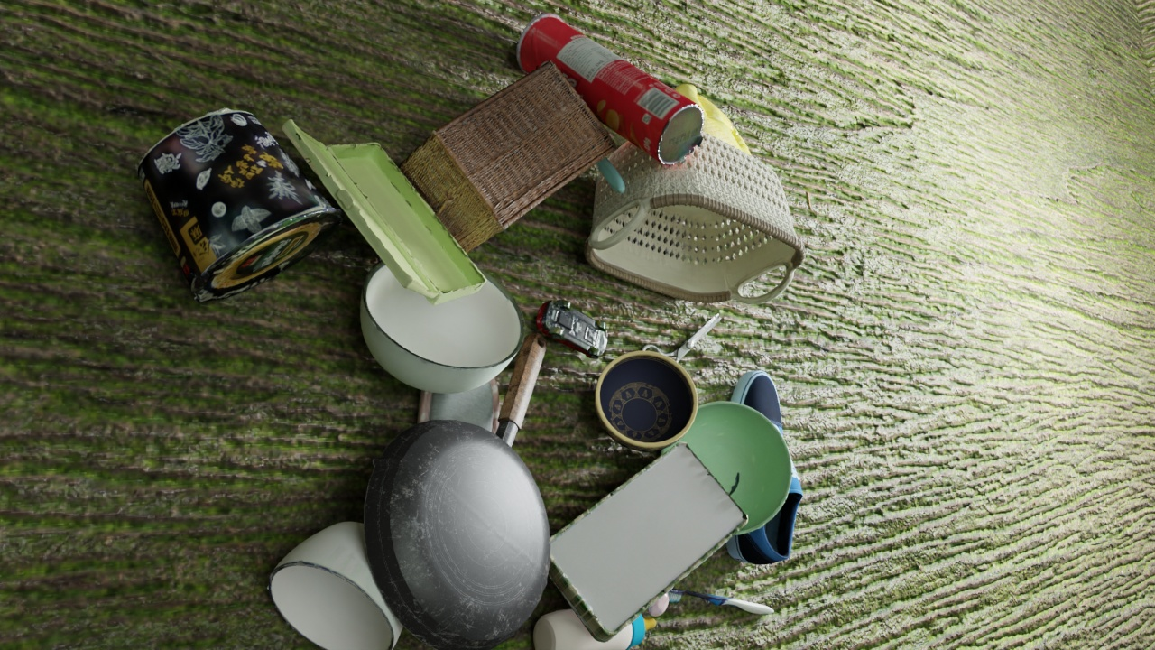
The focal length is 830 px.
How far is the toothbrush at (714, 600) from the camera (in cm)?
98.5
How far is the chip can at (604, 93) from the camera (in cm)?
88.0
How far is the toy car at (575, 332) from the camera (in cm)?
91.0
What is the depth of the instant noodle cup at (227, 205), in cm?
67.7
